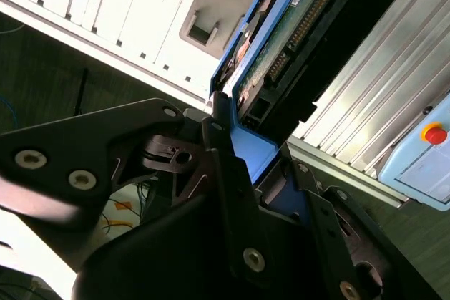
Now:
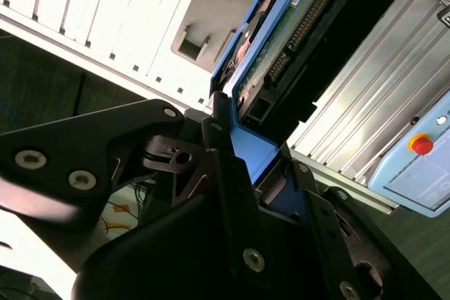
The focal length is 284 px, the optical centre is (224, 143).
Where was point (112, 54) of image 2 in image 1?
[119, 41]
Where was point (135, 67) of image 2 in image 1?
[142, 54]
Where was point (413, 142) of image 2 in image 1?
[427, 132]
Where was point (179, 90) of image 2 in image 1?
[187, 79]
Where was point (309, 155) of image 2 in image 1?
[318, 147]
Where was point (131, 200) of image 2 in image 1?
[134, 197]
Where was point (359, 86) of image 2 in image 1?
[371, 74]
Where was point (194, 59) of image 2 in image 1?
[204, 44]
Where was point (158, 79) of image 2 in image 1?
[165, 67]
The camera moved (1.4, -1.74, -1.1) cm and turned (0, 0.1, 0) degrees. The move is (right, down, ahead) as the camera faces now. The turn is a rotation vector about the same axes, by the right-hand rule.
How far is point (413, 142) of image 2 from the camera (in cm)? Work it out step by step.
Same point in image 1: (427, 132)
Lens distortion: small
Corrected for the turn = (427, 132) rotated by (0, -0.1, 0) degrees = (426, 132)
Parallax in x = 426 - 413 = 13 px
Pixels from centre = 426 - 224 = 202 px
Depth = (focal length × move right - pixels from centre × move ahead) / parallax = (284 × 1.4 - 202 × (-1.1)) / 13 = (397.6 - (-222.2)) / 13 = 619.8 / 13 = 47.7 cm
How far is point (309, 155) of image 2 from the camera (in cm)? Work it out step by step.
Same point in image 1: (318, 147)
Lens distortion: small
Corrected for the turn = (318, 147) rotated by (0, -0.1, 0) degrees = (317, 147)
Parallax in x = 317 - 309 = 8 px, too small to triangulate
Estimated depth ≈ 55.7 cm
